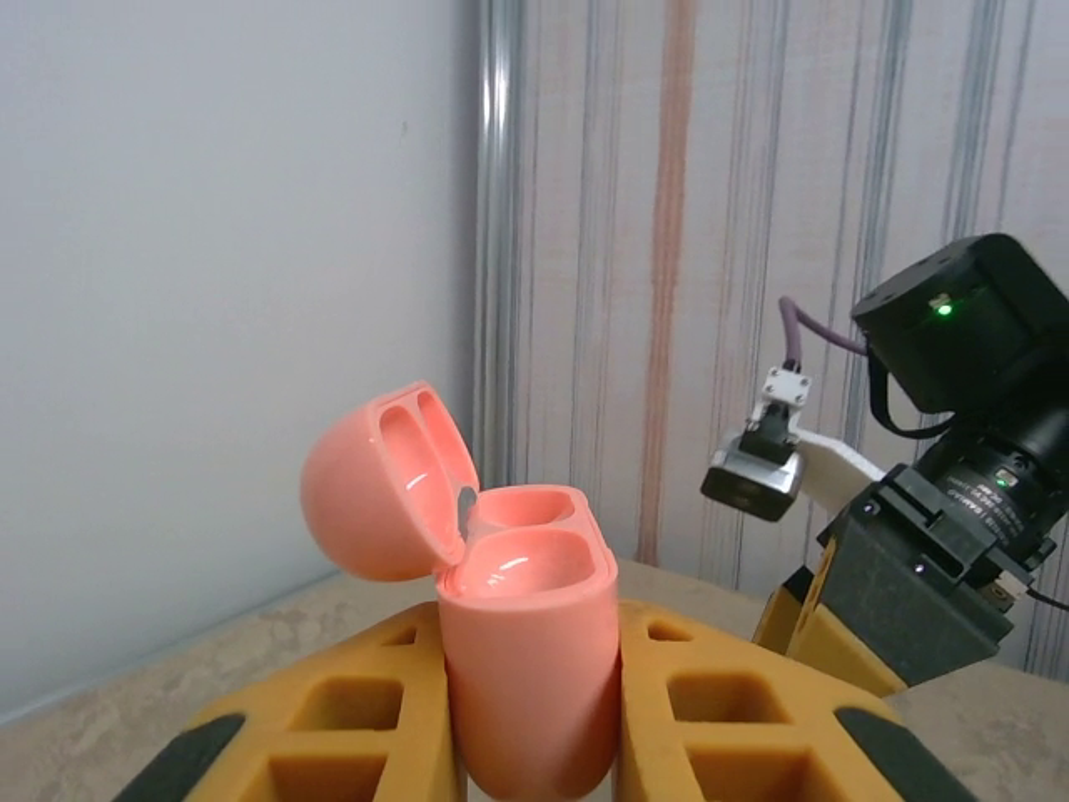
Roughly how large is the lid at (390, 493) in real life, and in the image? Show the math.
Actual size ~ 2.2 cm
Edges: (355, 411), (425, 575)
Apparent size = sqrt((425 - 355)**2 + (575 - 411)**2) = 178 px
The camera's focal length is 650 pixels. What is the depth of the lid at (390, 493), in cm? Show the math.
Distance = focal length * actual size / apparent size = 650 * 2.2 / 178 = 8.0 cm
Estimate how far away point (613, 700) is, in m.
0.073
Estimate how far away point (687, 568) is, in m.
0.824
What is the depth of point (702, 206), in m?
0.762
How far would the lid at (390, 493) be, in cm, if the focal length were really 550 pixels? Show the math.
Distance = focal length * actual size / apparent size = 550 * 2.2 / 178 = 6.8 cm
